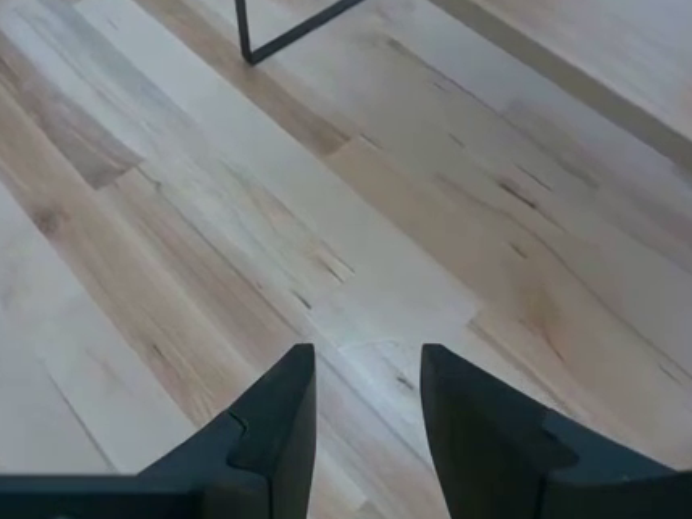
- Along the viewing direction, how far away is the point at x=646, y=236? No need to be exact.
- roughly 36 cm
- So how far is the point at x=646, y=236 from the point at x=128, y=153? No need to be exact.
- roughly 36 cm
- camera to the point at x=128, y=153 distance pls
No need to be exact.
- roughly 36 cm
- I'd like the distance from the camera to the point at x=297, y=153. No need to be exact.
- roughly 37 cm
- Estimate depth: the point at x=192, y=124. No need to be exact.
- roughly 38 cm
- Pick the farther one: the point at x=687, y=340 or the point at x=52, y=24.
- the point at x=52, y=24
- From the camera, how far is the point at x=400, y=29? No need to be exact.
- roughly 44 cm
